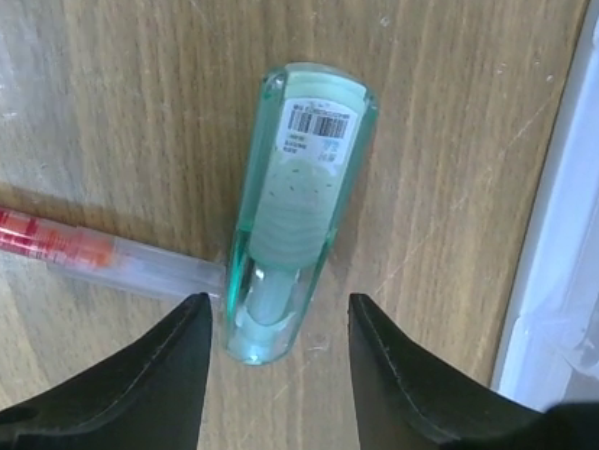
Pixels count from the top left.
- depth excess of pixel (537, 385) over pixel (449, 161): 23 millimetres
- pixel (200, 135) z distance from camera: 139 millimetres
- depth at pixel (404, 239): 164 millimetres
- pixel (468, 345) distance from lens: 188 millimetres
